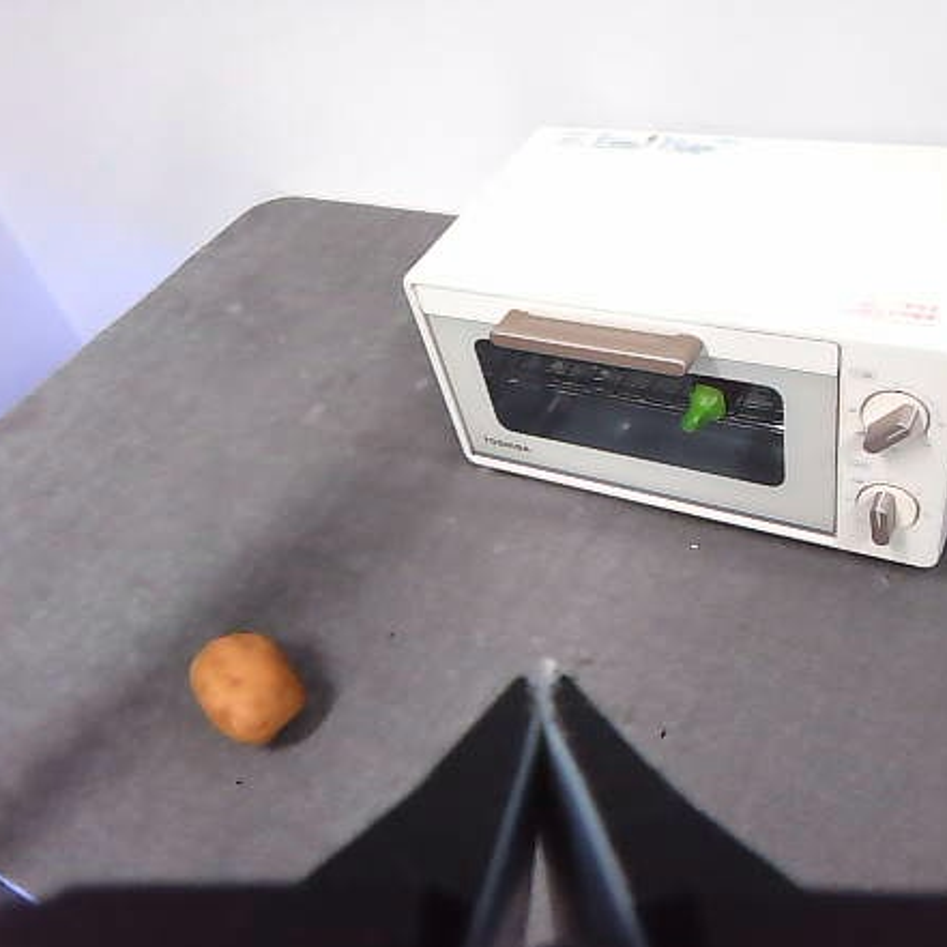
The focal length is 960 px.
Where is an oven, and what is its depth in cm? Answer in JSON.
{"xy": [724, 321], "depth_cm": 55.6}
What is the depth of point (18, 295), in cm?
162.4
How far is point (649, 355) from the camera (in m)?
0.568
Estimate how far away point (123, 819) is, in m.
0.636
